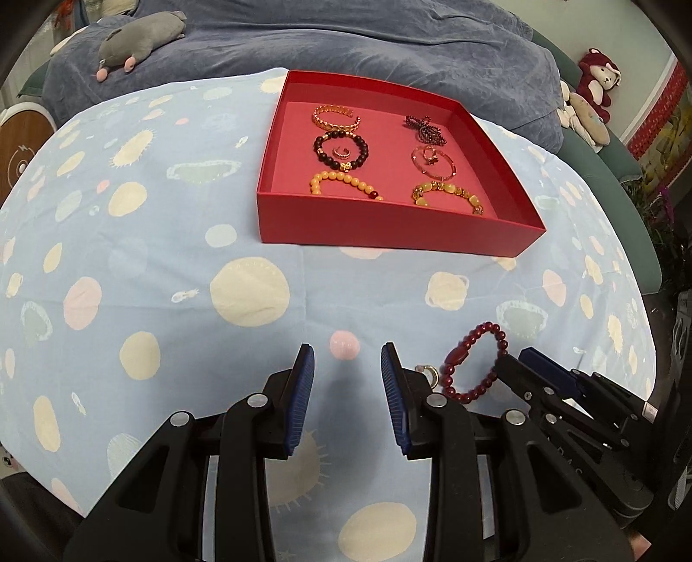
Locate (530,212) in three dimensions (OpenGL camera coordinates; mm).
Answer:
(178, 66, -206)

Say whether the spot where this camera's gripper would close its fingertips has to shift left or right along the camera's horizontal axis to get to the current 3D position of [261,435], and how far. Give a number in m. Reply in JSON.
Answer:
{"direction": "left", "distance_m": 0.025}

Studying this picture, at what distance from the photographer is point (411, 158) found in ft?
0.887

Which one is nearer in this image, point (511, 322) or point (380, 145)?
point (511, 322)

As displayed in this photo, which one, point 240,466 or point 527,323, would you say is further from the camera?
point 527,323

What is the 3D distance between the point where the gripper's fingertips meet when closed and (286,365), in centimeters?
4.3

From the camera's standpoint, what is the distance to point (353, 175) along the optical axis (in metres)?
0.237

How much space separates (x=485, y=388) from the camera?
0.536 ft

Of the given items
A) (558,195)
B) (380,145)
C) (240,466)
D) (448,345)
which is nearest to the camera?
(240,466)

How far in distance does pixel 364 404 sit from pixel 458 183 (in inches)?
9.76

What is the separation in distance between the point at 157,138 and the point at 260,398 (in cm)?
31.8

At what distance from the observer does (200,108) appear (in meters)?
0.261

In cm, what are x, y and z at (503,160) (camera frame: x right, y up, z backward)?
(17.2, 13.2, -23.5)

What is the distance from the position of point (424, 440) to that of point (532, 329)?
7.78 inches

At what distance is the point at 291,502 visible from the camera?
111mm

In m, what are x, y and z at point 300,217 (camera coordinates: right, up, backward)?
(-0.029, 0.040, -0.162)

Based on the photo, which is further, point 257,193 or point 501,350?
point 501,350

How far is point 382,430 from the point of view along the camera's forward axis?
5.60 inches

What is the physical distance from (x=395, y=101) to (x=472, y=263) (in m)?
0.248

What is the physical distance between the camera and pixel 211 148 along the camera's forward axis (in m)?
0.224

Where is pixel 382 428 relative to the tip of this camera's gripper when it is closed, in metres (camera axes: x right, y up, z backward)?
(0.022, -0.055, -0.012)

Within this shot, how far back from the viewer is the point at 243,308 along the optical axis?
0.161 metres

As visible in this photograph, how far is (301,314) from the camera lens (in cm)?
16.7

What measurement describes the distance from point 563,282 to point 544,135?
1.044 m

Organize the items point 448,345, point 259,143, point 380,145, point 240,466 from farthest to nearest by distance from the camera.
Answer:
point 380,145 > point 259,143 > point 448,345 > point 240,466

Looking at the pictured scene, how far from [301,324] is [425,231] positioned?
10.8 centimetres

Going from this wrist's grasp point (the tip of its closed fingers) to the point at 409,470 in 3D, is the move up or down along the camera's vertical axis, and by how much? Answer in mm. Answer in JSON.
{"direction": "down", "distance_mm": 83}
